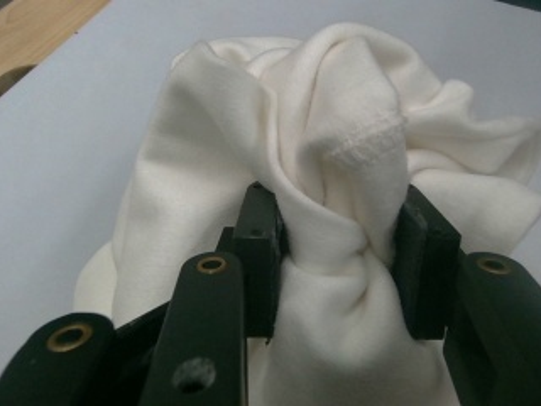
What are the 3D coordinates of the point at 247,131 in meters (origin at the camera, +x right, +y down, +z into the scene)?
(-0.005, -0.016, 0.085)

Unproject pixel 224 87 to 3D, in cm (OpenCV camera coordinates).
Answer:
(-1.0, -2.6, 8.4)

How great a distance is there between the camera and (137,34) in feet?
0.954

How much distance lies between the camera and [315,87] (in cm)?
8.3

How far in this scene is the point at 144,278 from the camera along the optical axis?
93 mm

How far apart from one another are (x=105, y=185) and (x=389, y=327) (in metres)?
0.198

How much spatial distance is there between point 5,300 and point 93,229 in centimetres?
5.3

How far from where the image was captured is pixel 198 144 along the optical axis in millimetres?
94

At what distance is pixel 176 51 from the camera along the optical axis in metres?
0.282

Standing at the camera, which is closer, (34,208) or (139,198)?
(139,198)

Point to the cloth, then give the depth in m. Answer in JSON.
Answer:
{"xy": [330, 170], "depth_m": 0.080}

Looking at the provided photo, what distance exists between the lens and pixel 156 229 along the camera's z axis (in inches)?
3.66

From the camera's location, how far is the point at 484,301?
0.059m

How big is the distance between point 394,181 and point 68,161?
220mm

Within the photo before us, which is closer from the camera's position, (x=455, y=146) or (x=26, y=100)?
(x=455, y=146)

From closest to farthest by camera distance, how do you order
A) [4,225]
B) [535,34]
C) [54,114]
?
1. [4,225]
2. [54,114]
3. [535,34]

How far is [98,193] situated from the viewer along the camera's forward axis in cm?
22.3

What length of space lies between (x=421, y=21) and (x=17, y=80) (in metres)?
0.329
